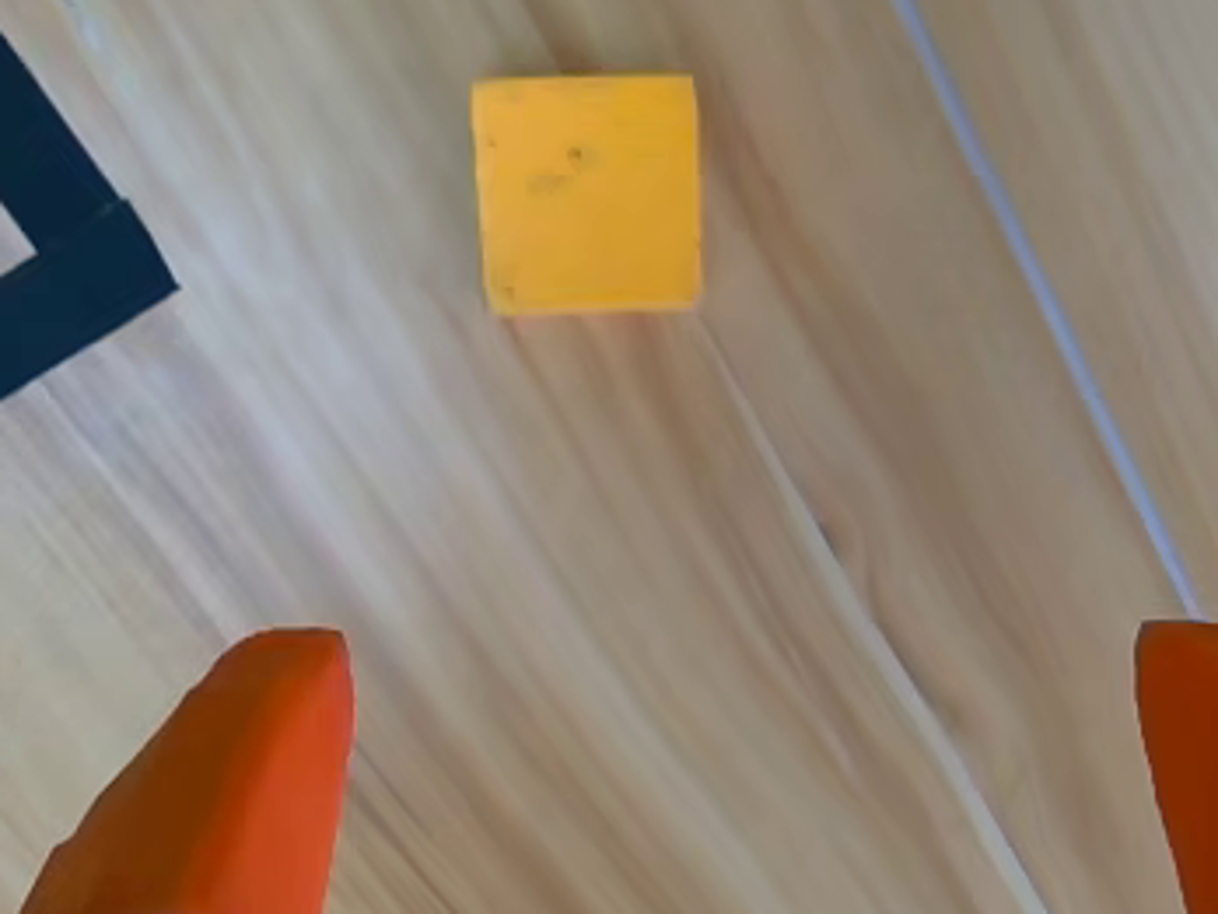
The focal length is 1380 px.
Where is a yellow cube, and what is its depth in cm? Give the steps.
Location: (589, 190)
Edge pixels: (583, 74), (595, 308)
Apparent size = sqrt((595 - 583)**2 + (308 - 74)**2) = 234 px
Physical size ~ 4.0 cm
Depth = focal length * physical size / apparent size = 1380 * 4.0 / 234 = 23.6 cm
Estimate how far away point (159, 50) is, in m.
0.261
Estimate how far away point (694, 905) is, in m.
0.331
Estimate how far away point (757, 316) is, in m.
0.289
